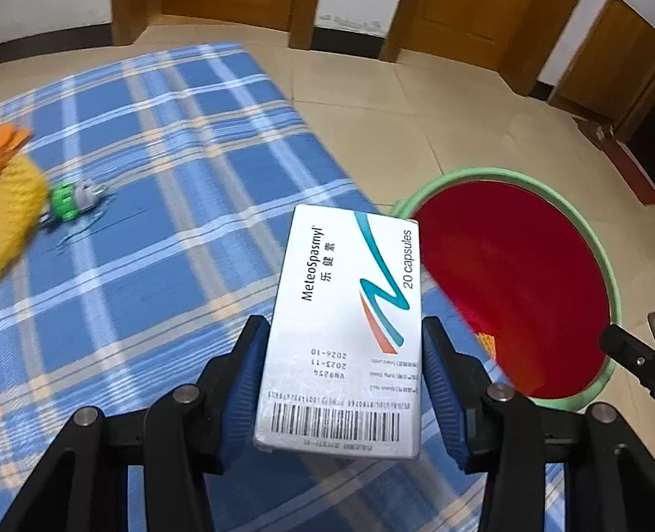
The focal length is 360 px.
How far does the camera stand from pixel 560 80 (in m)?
1.664

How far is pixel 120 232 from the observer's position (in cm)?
19.0

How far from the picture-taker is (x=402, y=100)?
1387 millimetres

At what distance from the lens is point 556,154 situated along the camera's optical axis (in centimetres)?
145.9

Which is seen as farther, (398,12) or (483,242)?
(398,12)

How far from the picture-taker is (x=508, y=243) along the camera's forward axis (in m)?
0.384

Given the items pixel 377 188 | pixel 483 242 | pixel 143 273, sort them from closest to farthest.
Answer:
pixel 143 273, pixel 483 242, pixel 377 188

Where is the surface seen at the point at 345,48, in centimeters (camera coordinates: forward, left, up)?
(150.5, -7.8, 103.7)

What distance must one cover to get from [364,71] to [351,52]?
173 millimetres

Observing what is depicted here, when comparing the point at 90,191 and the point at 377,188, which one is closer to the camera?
the point at 90,191

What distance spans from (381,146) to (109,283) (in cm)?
113.0

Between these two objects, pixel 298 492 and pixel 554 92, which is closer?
pixel 298 492

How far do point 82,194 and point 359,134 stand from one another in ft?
3.683

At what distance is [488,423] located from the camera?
72 mm

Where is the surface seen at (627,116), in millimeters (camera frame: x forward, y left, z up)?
(1737, -2137, 1016)

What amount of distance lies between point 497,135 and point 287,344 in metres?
1.627

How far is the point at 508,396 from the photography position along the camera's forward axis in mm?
74

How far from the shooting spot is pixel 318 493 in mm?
139

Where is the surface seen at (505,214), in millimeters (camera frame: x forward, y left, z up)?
(358, -195, 53)

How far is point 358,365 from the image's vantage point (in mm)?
108

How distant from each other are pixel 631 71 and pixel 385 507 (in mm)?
2757

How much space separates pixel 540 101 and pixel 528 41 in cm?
40.3

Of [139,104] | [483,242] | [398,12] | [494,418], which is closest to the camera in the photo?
[494,418]
